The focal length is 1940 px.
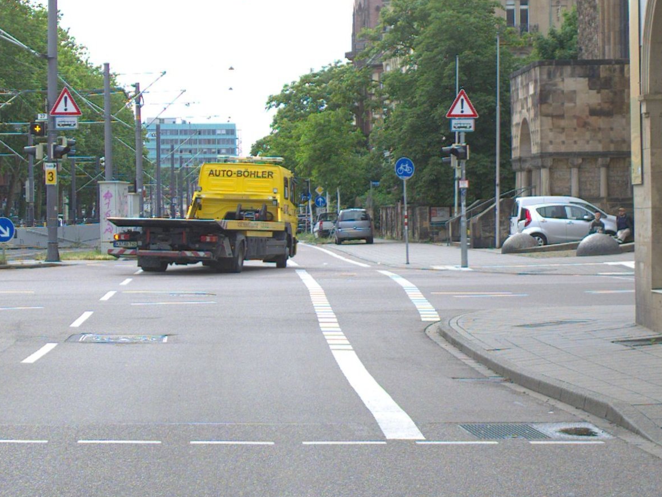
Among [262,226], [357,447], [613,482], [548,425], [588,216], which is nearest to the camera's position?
[613,482]

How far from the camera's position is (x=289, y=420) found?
45.4ft

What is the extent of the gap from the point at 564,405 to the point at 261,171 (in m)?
33.7

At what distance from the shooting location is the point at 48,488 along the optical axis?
33.5ft

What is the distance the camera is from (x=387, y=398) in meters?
15.9

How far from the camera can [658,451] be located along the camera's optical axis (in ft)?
39.7

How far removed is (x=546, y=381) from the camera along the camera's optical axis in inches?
676

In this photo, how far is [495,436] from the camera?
12.9m

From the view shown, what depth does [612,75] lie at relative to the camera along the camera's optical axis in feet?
237

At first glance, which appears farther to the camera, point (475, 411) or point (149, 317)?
point (149, 317)

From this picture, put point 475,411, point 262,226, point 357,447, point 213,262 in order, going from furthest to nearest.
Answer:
point 262,226
point 213,262
point 475,411
point 357,447

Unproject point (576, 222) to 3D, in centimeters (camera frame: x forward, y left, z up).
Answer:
(6438, -809, 84)

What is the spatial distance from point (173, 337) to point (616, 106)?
51583 mm

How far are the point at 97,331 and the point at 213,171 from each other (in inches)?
1014

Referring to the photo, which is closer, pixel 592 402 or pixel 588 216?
pixel 592 402

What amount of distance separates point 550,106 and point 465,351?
5281 centimetres

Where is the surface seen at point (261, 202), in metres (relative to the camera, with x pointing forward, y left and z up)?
(48.77, 1.74, 1.14)

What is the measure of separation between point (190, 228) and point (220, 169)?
24.6 feet

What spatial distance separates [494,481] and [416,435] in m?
2.42

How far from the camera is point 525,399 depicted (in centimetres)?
1581

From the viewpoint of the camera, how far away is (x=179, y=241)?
41.8 m

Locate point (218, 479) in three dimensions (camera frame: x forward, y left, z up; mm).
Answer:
(10549, 611, -1245)

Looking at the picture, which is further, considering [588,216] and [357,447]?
[588,216]
